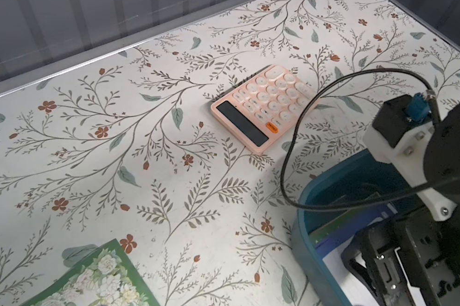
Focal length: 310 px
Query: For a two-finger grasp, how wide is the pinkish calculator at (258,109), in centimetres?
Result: roughly 8.8 cm
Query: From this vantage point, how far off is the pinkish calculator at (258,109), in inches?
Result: roughly 15.6 in
